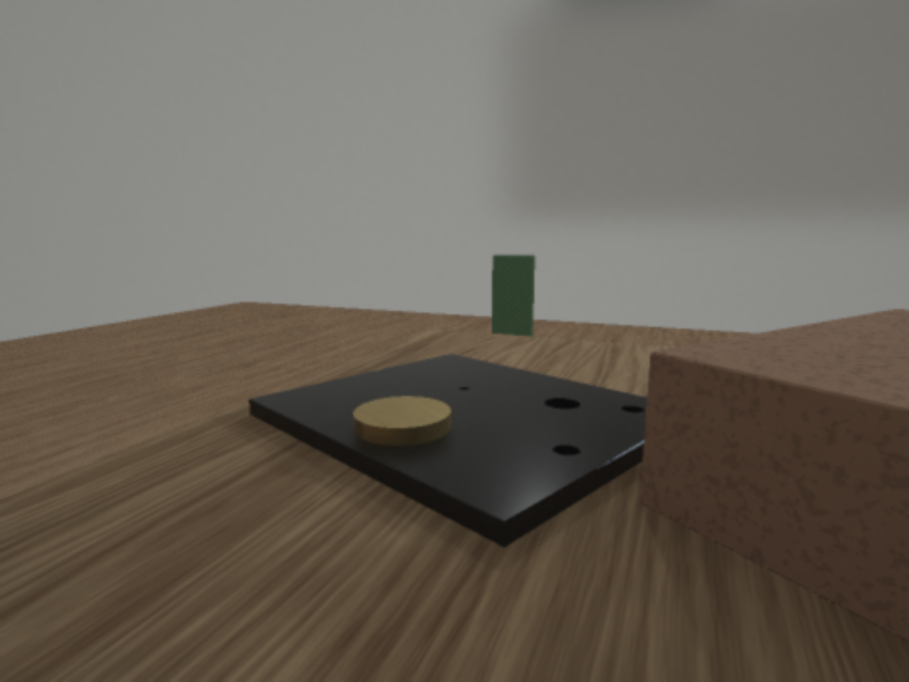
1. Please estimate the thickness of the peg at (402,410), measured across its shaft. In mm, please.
51
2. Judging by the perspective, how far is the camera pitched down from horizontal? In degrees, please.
12
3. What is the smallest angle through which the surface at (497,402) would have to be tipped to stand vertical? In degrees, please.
90
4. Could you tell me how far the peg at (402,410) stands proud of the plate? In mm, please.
9
